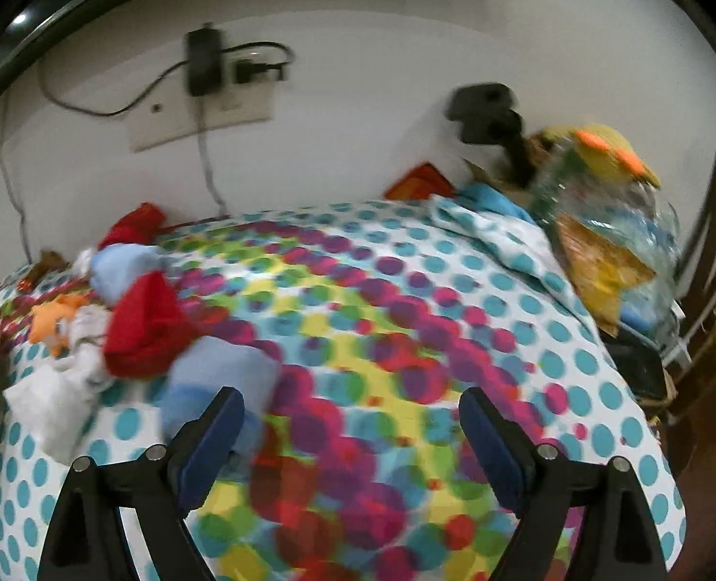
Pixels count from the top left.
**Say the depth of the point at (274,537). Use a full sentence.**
Looking through the camera, the point at (274,537) is about 9.7 centimeters away.

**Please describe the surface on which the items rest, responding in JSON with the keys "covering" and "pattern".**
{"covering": "cloth", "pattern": "multicoloured dots on a white background"}

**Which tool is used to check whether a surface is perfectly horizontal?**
A spirit level

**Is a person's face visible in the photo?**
No, there is no person's face visible in the photo.

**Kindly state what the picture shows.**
The picture shows two dark gripper fingers in front of a cloth with multicoloured dots, with small red, blue, white and orange fabric items on the left, a clear plastic bag of items on the right, and a wall outlet with cables behind.

